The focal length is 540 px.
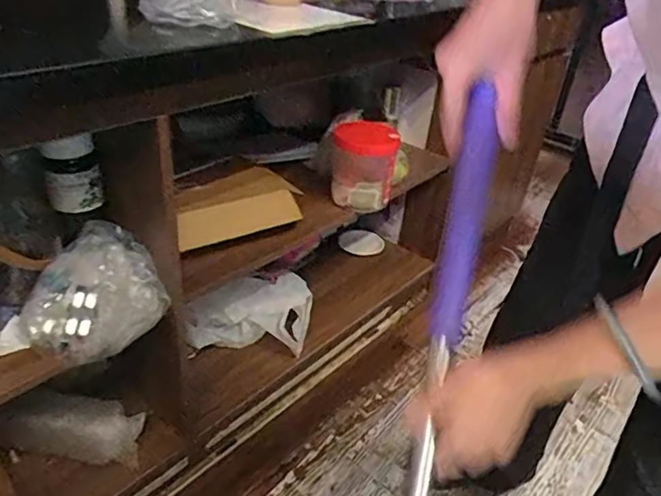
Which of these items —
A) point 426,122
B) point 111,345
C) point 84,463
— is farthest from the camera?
point 426,122

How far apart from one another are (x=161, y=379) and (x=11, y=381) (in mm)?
416

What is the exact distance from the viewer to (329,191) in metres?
1.182

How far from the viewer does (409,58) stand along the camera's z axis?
130.8 cm

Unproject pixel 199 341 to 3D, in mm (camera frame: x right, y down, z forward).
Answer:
(-286, 203, 1173)

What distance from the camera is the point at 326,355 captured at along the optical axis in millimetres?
1352

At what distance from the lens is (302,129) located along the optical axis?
4.500 ft

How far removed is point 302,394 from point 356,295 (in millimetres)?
313

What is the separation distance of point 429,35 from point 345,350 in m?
0.825

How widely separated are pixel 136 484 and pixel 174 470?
8.1 centimetres

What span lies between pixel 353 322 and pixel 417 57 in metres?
0.694

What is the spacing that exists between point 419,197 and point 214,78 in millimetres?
1047

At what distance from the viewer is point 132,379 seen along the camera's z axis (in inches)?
41.93

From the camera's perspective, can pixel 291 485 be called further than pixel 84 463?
Yes

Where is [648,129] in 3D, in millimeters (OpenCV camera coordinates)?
(288, -107, 487)

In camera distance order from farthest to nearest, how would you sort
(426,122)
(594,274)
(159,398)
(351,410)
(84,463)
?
(426,122), (351,410), (159,398), (84,463), (594,274)

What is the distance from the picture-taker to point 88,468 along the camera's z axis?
3.029ft

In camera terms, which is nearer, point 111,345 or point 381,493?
point 111,345

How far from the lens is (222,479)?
1121mm

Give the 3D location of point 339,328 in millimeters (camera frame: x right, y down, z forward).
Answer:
(22, 205, 1367)

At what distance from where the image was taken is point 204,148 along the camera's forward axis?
111.0cm

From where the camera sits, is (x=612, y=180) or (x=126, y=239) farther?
(x=126, y=239)

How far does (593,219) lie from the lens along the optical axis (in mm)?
525
